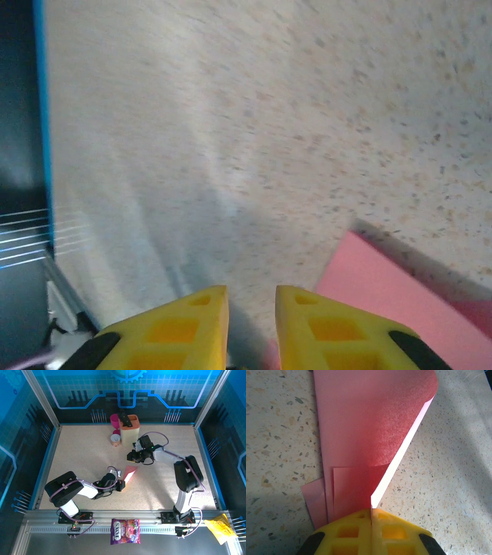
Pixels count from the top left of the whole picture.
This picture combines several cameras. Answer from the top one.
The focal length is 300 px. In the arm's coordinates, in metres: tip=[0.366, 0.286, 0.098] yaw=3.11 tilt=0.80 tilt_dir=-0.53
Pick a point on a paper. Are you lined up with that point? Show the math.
Paper: pixel (384, 285)
Spot straight below the gripper: (364, 239)
Offset right in the image: about 0.011 m
Offset up in the image: about -0.023 m
Image right, in the arm's axes = (cos(yaw), sin(yaw)) = (cos(3.11), sin(3.11)) = (-1.000, 0.032)
Image up, in the arm's axes = (-sin(yaw), cos(yaw)) = (-0.032, -1.000)
Move = offset right * image right + offset up * image up = 0.011 * (-1.000, 0.032) + (-0.023) * (-0.032, -1.000) = (-0.010, 0.023) m
Goal = tip + move = (0.366, 0.286) + (-0.010, 0.023) = (0.356, 0.309) m
Distance to move = sqrt((-0.010)^2 + 0.023^2) = 0.025 m
Lined up (within 0.02 m)? 0.025 >= 0.02, so no
